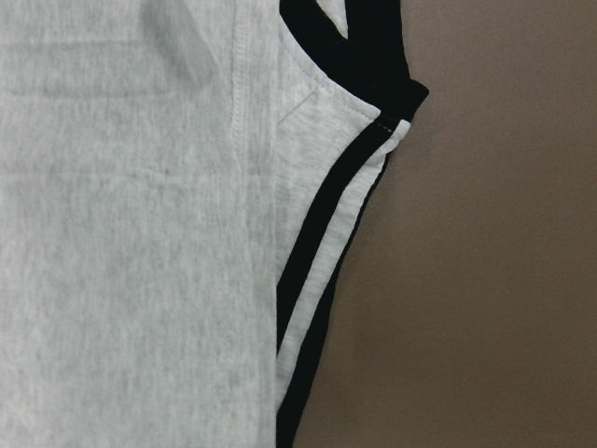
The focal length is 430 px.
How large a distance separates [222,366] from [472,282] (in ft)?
0.419

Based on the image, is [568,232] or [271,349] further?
[568,232]

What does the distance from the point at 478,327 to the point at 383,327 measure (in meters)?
0.048

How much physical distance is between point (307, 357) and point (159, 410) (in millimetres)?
69

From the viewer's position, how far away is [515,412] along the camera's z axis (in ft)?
0.691

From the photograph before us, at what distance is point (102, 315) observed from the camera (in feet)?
0.628

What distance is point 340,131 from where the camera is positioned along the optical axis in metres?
0.214

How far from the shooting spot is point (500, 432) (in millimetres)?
209

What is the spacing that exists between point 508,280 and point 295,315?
0.360 feet

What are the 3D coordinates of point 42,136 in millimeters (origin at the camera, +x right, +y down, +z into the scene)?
(-118, -39, 198)

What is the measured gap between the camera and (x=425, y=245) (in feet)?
0.705

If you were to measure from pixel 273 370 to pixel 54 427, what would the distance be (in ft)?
0.315

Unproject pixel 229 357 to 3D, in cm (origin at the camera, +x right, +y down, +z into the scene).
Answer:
(-3.2, 6.1, 19.5)

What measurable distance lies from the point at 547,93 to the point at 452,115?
5.6cm

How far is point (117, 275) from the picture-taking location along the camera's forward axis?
0.194m

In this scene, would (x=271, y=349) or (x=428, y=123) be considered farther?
(x=428, y=123)

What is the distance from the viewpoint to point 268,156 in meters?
0.208

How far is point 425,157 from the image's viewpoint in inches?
8.65

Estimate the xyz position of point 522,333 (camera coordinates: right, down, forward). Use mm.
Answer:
(112, 56, 216)

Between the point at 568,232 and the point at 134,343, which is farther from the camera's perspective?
the point at 568,232

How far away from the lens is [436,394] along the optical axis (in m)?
0.207
